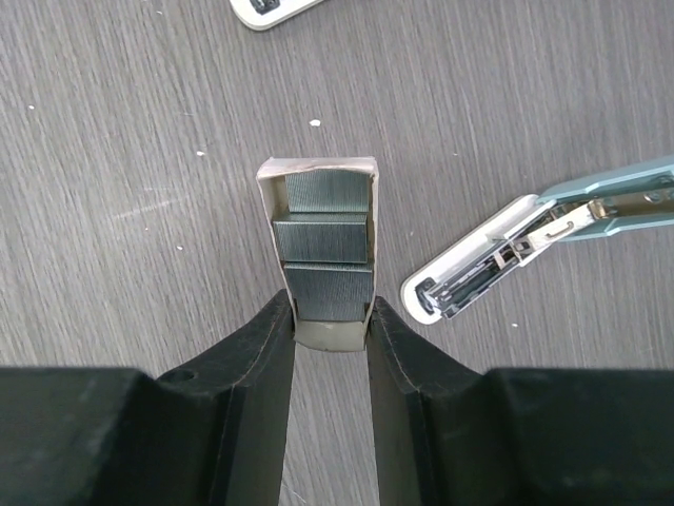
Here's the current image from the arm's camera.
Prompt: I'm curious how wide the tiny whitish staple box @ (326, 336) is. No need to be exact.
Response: about 27 mm

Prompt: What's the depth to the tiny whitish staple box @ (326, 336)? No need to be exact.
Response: about 130 mm

